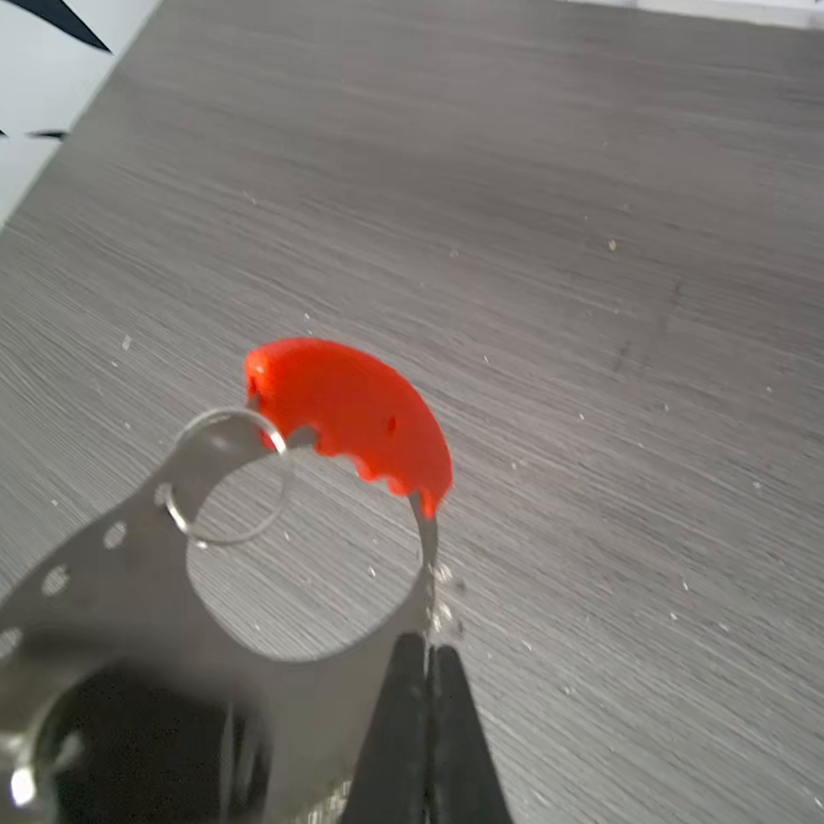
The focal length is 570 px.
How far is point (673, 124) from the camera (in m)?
0.365
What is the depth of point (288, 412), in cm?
12.3
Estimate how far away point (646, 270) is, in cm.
33.5
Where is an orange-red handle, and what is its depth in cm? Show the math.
Position in the image: (316, 383)
Endpoints: (329, 456), (383, 363)
Apparent span = sqrt((383 - 329)^2 + (456 - 363)^2) = 108 px
Physical span ≈ 2.5 cm
Distance from the camera = focal length * physical span / apparent span = 570 * 2.5 / 108 = 13.2 cm
